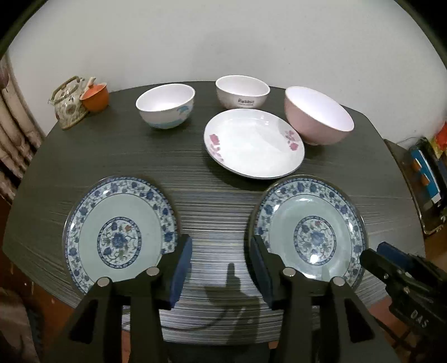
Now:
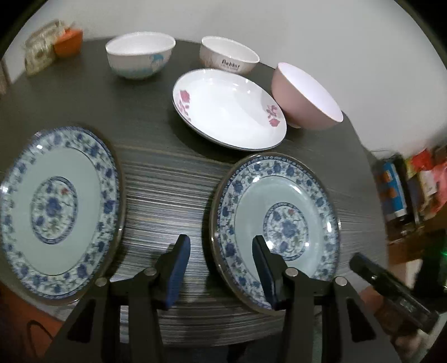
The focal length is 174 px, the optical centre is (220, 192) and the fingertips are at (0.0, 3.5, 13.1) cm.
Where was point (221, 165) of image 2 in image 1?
[253, 193]
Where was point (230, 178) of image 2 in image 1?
[261, 204]
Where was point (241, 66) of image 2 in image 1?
[255, 100]
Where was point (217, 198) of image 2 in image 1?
[253, 221]
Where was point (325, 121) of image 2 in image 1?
[337, 134]
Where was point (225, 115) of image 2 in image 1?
[251, 150]
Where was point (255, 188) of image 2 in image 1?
[284, 208]
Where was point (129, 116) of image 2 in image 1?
[172, 163]
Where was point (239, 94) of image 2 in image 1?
[259, 127]
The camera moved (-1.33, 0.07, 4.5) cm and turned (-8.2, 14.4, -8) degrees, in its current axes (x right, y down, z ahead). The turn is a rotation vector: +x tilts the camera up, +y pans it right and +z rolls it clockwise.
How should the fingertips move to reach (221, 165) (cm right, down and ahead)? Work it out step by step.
Same point in image 1: (253, 193)
Lens distortion: too large to triangulate
Depth by eye ≈ 19.9 cm
Right of the camera = (x − centre x) × depth ÷ focal length = (221 − 220) × 19.9 ÷ 174 = 0.1 cm
Down from the camera = (y − centre y) × depth ÷ focal length = (165 − 192) × 19.9 ÷ 174 = -3.1 cm
Offset = (right, down, depth) − fingertips = (0.1, -3.1, 19.9) − (0.0, 3.5, 13.1) = (0.1, -6.6, 6.8) cm
If I closed now, would that point be between the fingertips? no
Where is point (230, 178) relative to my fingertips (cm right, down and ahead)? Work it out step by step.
Same point in image 1: (261, 204)
Lens distortion: too large to triangulate
Depth by eye ≈ 17.0 cm
Right of the camera = (x − centre x) × depth ÷ focal length = (230 − 220) × 17.0 ÷ 174 = 1.0 cm
Down from the camera = (y − centre y) × depth ÷ focal length = (178 − 192) × 17.0 ÷ 174 = -1.4 cm
Offset = (right, down, depth) − fingertips = (1.0, -1.4, 17.0) − (0.0, 3.5, 13.1) = (1.0, -4.9, 3.9) cm
If I closed now, would that point be between the fingertips? no
